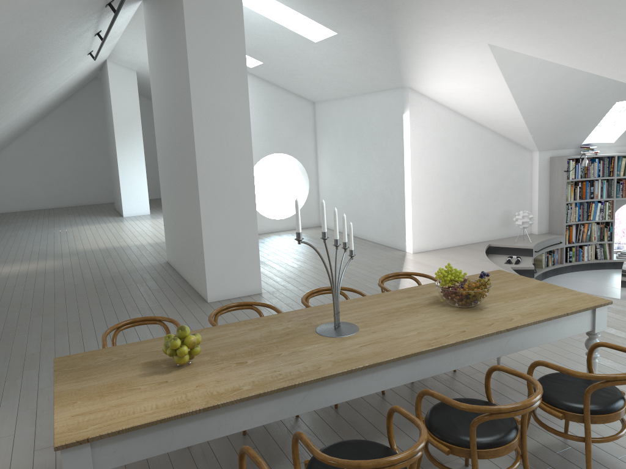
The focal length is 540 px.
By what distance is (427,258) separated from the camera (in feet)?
27.4

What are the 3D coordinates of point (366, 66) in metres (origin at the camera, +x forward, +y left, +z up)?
(7.99, -0.79, 2.24)

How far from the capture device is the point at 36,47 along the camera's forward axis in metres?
5.65

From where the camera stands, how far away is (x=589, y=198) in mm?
9581

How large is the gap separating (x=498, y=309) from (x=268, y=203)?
1287 centimetres

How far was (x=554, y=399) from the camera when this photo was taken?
297cm

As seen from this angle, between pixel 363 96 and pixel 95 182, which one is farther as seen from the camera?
pixel 95 182

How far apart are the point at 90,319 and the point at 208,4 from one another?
3865 millimetres

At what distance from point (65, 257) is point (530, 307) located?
8.56m

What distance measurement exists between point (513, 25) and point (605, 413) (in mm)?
3907

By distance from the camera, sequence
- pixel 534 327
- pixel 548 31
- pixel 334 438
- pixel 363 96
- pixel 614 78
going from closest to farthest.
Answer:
pixel 534 327, pixel 334 438, pixel 548 31, pixel 614 78, pixel 363 96

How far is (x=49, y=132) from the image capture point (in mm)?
17273

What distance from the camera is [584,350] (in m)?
4.73

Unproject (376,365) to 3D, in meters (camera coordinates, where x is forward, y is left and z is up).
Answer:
(2.81, -0.33, -0.77)

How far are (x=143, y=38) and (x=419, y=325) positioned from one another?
9.34m

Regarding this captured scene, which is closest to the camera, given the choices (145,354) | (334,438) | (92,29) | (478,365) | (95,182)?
(145,354)

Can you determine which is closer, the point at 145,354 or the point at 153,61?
the point at 145,354

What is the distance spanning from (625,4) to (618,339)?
114 inches

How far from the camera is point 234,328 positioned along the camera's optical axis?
3407 millimetres

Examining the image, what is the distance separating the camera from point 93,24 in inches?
278

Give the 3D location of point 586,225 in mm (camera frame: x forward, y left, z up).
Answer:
(9623, -4858, -120)

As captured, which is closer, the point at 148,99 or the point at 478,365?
the point at 478,365

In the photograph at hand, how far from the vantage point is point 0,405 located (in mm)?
4262
